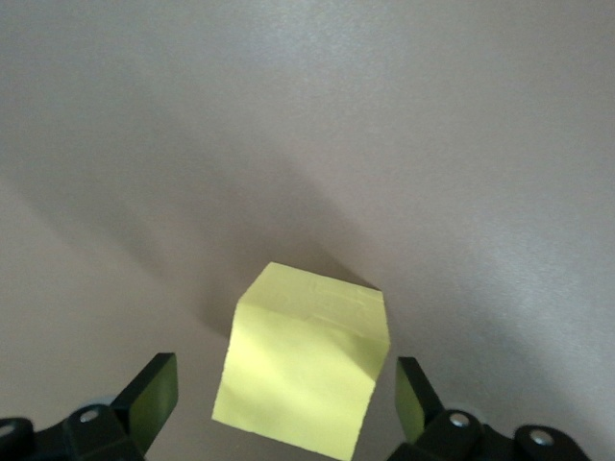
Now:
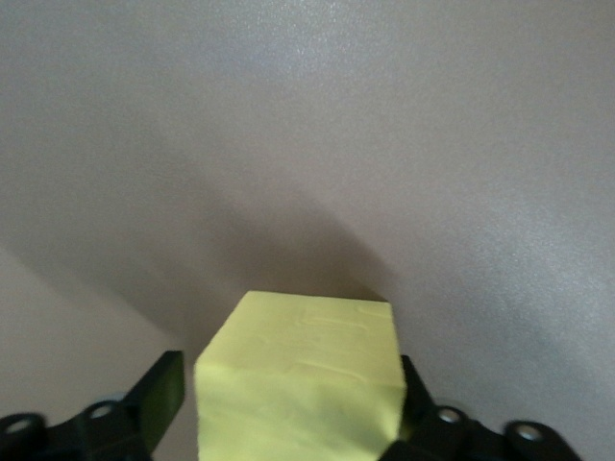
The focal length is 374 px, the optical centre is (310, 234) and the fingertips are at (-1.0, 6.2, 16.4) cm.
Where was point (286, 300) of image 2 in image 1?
[301, 274]
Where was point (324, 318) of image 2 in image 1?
[331, 292]
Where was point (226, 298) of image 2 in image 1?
[232, 289]
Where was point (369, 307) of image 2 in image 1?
[366, 291]
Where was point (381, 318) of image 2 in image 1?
[375, 300]
